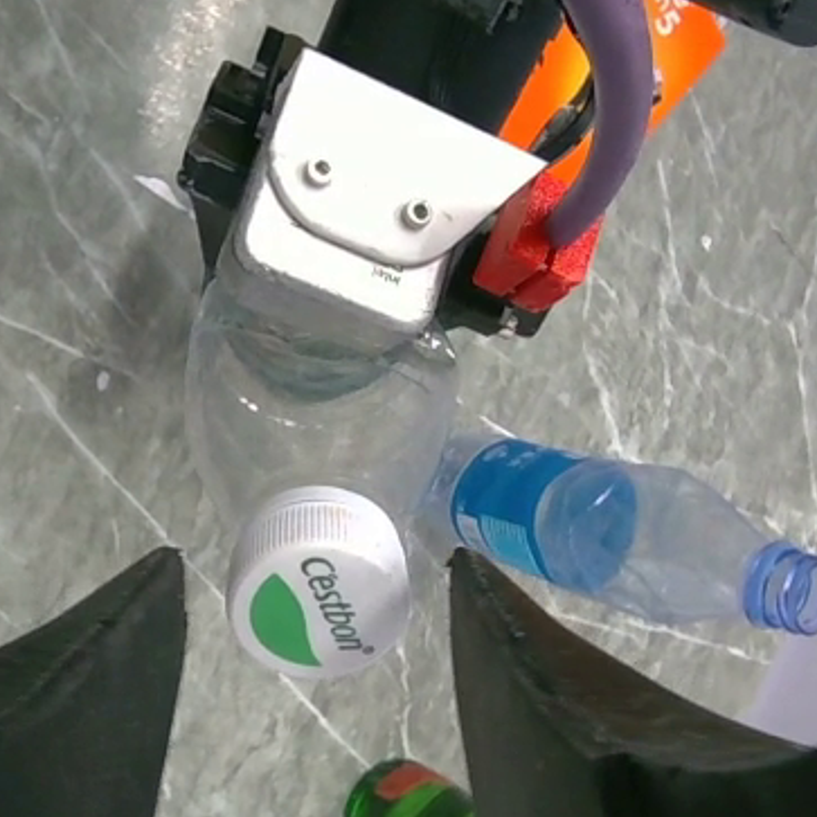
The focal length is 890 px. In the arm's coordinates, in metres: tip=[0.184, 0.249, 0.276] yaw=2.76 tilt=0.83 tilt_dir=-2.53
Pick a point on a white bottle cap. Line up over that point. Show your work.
White bottle cap: pixel (320, 599)
Going straight down, the gripper lands at: (313, 570)
Offset right in the image: about 0.001 m
Offset up in the image: about -0.004 m
Image right, in the arm's axes = (cos(yaw), sin(yaw)) = (cos(2.76), sin(2.76)) = (-0.928, 0.372)
Image up, in the arm's axes = (-sin(yaw), cos(yaw)) = (-0.372, -0.928)
Move = offset right * image right + offset up * image up = 0.001 * (-0.928, 0.372) + (-0.004) * (-0.372, -0.928) = (0.001, 0.004) m
Target = tip + move = (0.184, 0.249) + (0.001, 0.004) = (0.185, 0.253) m
Distance to move = sqrt(0.001^2 + 0.004^2) = 0.004 m
Lined up to begin with (within 0.02 m)? 0.004 < 0.02, so yes
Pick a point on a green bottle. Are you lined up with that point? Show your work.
Green bottle: pixel (406, 815)
Going straight down, the gripper lands at: (313, 570)
Offset right in the image: about 0.171 m
Offset up in the image: about -0.231 m
Image right, in the arm's axes = (cos(yaw), sin(yaw)) = (cos(2.76), sin(2.76)) = (-0.928, 0.372)
Image up, in the arm's axes = (-sin(yaw), cos(yaw)) = (-0.372, -0.928)
Move = offset right * image right + offset up * image up = 0.171 * (-0.928, 0.372) + (-0.231) * (-0.372, -0.928) = (-0.073, 0.278) m
Target = tip + move = (0.184, 0.249) + (-0.073, 0.278) = (0.111, 0.527) m
Distance to move = sqrt((-0.073)^2 + 0.278^2) = 0.287 m
Lined up (within 0.02 m)? 0.287 >= 0.02, so no
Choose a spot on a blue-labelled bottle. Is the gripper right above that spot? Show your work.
Blue-labelled bottle: pixel (640, 539)
Going straight down, the gripper lands at: (313, 570)
Offset right in the image: about 0.206 m
Offset up in the image: about -0.054 m (as if seen from straight overhead; perspective puts the point's pixel above the landing spot)
Image right, in the arm's axes = (cos(yaw), sin(yaw)) = (cos(2.76), sin(2.76)) = (-0.928, 0.372)
Image up, in the arm's axes = (-sin(yaw), cos(yaw)) = (-0.372, -0.928)
Move = offset right * image right + offset up * image up = 0.206 * (-0.928, 0.372) + (-0.054) * (-0.372, -0.928) = (-0.171, 0.127) m
Target = tip + move = (0.184, 0.249) + (-0.171, 0.127) = (0.013, 0.376) m
Distance to move = sqrt((-0.171)^2 + 0.127^2) = 0.213 m
Lined up (within 0.02 m)? 0.213 >= 0.02, so no
